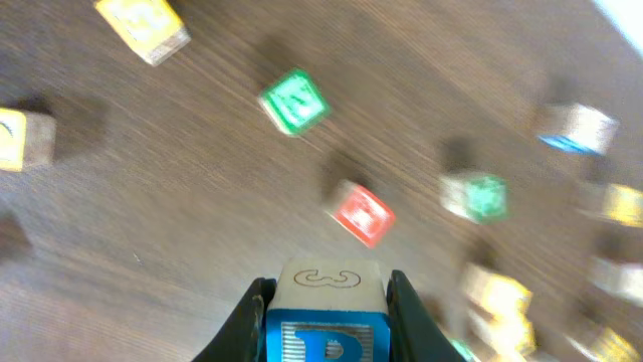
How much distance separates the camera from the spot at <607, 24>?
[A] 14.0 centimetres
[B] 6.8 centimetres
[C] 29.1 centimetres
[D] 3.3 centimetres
[C] 29.1 centimetres
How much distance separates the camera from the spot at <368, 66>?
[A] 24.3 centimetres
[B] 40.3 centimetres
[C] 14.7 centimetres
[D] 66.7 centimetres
[A] 24.3 centimetres
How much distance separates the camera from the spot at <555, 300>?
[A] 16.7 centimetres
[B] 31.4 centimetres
[B] 31.4 centimetres
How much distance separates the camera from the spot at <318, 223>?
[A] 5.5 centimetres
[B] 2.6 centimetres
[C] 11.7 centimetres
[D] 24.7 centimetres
[D] 24.7 centimetres
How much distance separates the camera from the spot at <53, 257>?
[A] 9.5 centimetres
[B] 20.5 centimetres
[B] 20.5 centimetres
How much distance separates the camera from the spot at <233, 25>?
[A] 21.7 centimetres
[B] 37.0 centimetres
[A] 21.7 centimetres
